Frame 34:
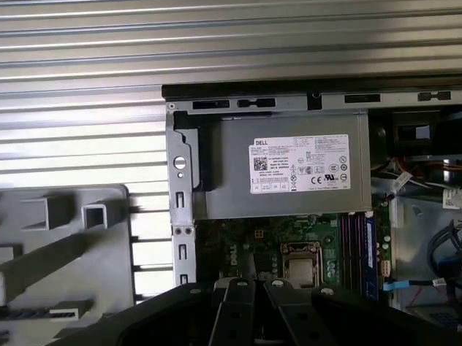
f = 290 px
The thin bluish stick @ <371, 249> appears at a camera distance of 13.6 inches.
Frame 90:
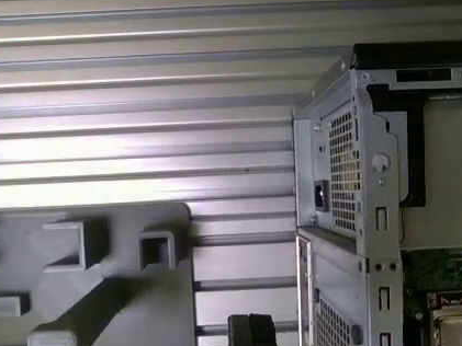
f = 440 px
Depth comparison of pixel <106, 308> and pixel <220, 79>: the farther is pixel <220, 79>.
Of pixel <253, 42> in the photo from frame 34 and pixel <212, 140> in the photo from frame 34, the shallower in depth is pixel <212, 140> in the photo from frame 34.
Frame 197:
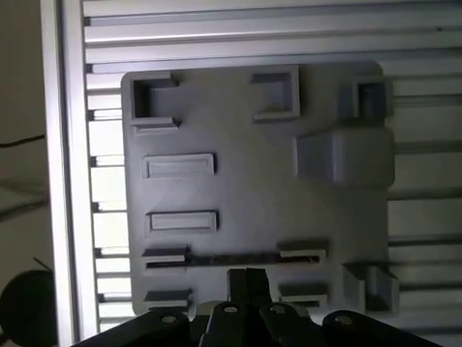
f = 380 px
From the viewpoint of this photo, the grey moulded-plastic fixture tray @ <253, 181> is 12.5 inches away.
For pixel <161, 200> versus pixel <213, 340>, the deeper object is pixel <161, 200>.
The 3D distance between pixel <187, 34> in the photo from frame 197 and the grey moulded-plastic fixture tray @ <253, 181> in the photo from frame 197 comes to 5.3 inches.
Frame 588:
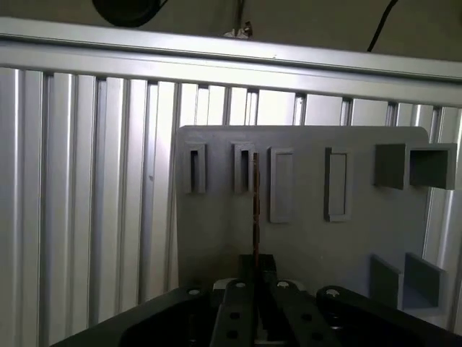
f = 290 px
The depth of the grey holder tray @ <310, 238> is 9.2 inches.
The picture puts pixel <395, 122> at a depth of 9.4 inches.
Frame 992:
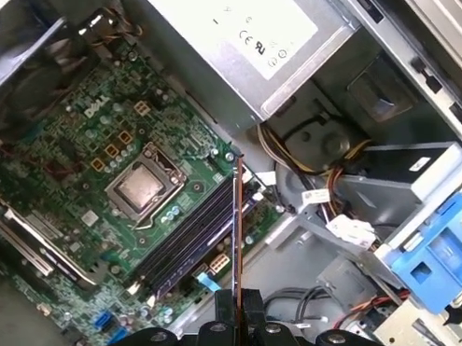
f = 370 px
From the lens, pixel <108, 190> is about 13.6 inches away.
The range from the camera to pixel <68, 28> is 8.3 inches.
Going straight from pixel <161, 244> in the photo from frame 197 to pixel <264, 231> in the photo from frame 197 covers 3.4 inches.
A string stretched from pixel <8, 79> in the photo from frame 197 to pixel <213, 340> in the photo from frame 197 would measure 49.4 inches.
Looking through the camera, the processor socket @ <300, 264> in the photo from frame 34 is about 14.4 inches away.
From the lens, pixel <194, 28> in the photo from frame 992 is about 8.4 inches away.
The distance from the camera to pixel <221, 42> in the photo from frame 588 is 8.7 inches.
